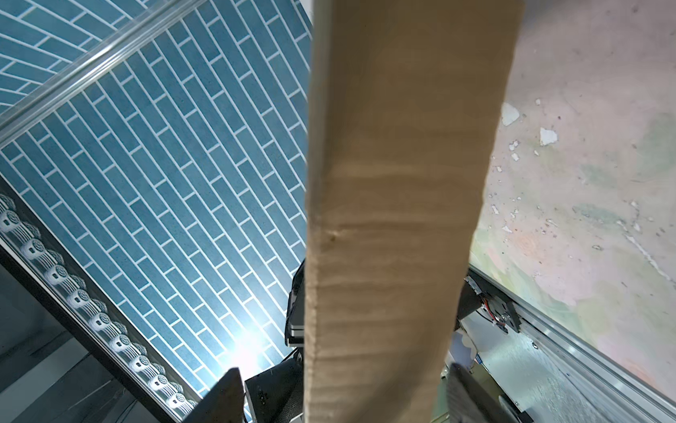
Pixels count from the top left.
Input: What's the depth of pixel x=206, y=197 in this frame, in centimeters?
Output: 73.4 cm
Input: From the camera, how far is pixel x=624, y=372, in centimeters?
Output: 24.8 cm
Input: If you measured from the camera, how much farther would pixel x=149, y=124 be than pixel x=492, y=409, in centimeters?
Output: 62.2 cm
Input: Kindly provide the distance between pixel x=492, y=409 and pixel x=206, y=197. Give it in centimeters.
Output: 77.6 cm
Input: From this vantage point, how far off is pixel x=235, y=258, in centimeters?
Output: 77.0 cm
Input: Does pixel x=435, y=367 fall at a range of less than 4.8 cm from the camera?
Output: no
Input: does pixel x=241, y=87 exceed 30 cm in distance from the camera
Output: yes
